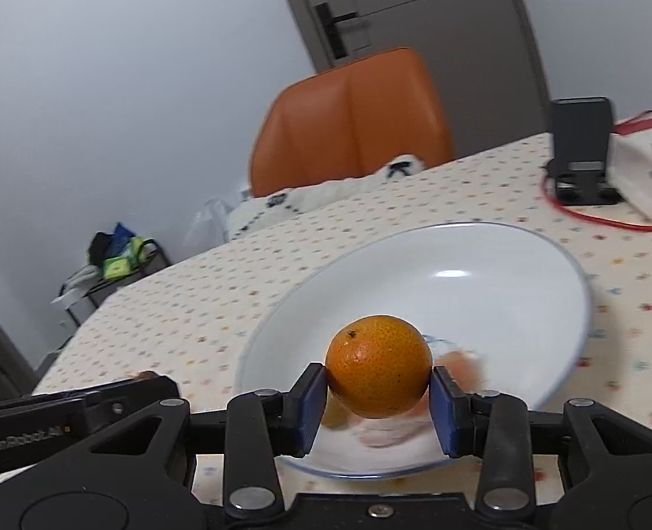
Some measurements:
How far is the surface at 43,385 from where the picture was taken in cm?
Approximately 47.5 centimetres.
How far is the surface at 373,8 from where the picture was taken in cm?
Approximately 146.5 centimetres.
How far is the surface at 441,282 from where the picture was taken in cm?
Approximately 29.5 centimetres.
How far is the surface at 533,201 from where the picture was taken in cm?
Approximately 36.6 centimetres.
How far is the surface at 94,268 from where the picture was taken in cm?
Approximately 194.4 centimetres.
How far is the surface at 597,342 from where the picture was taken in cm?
Approximately 20.3 centimetres.
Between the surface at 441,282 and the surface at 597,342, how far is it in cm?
Approximately 11.9 centimetres.
